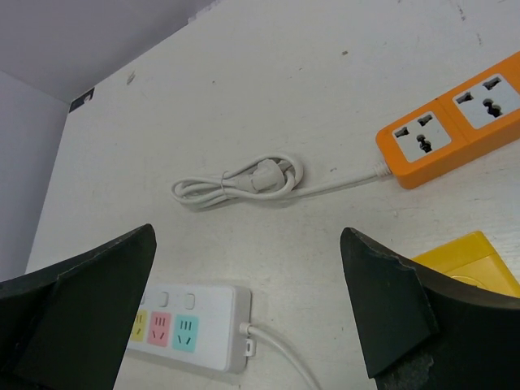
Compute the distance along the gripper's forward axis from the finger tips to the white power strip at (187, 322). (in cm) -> Approximately 2.6 cm.
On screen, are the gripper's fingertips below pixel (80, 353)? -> No.
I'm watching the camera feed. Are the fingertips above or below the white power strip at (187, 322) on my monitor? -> The fingertips appear above the white power strip at (187, 322) in the picture.
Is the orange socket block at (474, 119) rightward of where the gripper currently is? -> Yes
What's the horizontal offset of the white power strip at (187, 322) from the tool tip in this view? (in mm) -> Maybe 69 mm left.
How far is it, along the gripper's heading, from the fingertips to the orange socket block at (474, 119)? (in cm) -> 10.9 cm forward.
